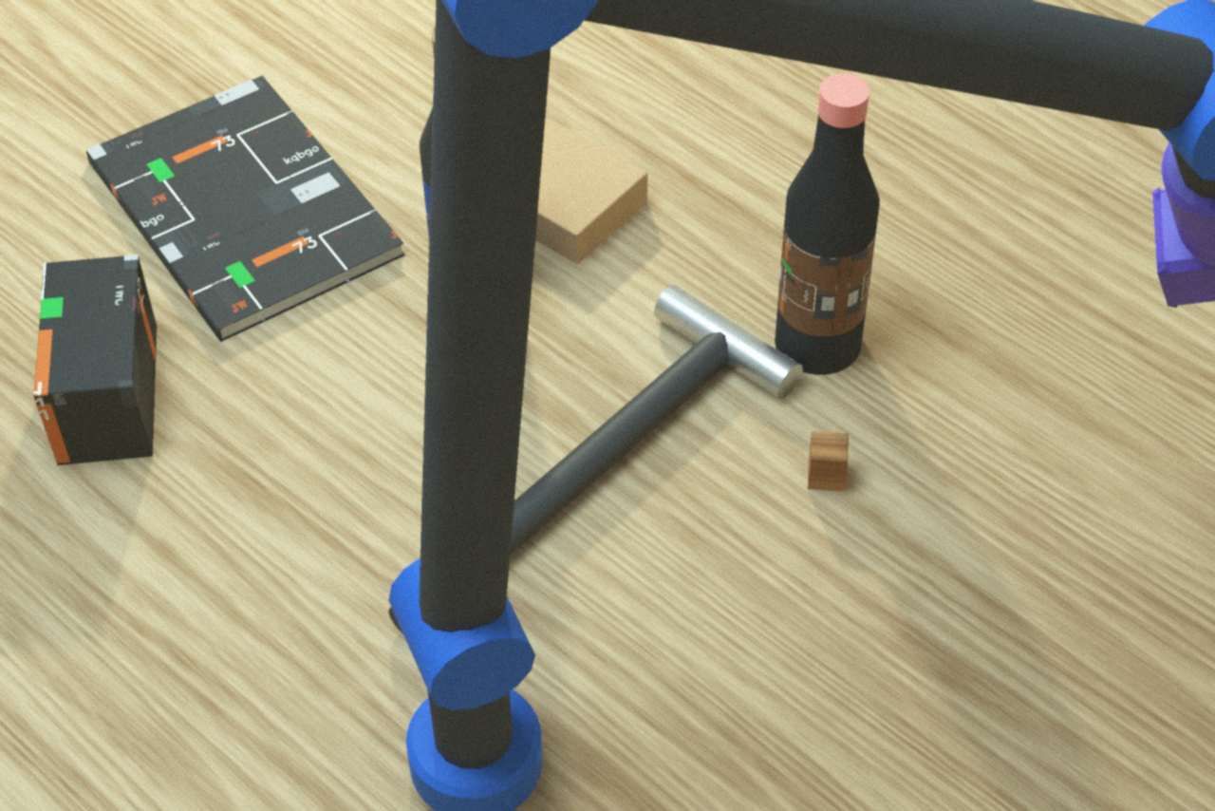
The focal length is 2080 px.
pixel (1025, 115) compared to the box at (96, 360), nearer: The box at (96, 360)
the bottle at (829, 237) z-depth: 1.31 m
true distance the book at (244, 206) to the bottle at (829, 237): 0.45 m
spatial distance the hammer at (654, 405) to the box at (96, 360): 0.36 m
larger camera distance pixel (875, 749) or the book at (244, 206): The book at (244, 206)
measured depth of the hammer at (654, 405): 1.37 m
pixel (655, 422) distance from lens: 1.37 m
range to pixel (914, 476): 1.36 m
